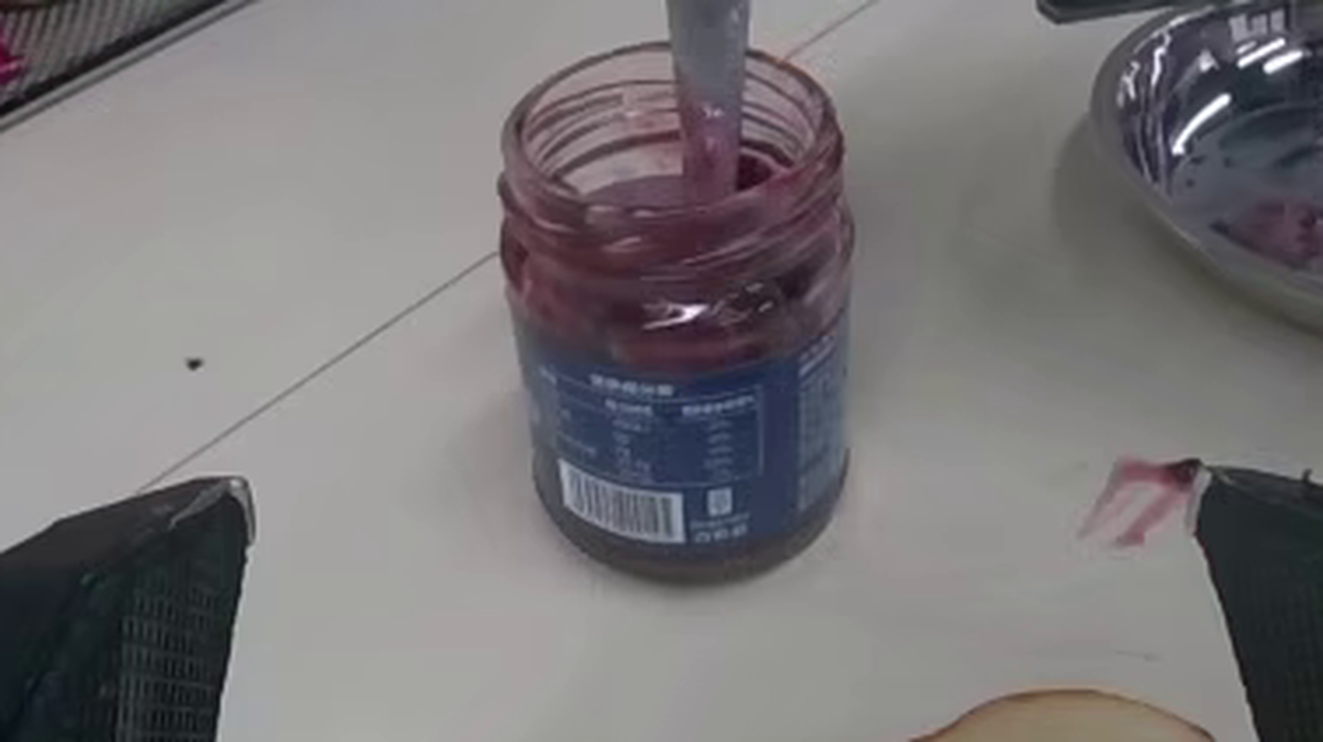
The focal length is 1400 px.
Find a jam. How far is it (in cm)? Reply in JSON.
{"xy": [677, 320], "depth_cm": 21.2}
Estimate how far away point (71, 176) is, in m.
0.384
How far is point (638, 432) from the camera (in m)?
0.225
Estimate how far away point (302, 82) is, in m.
0.412
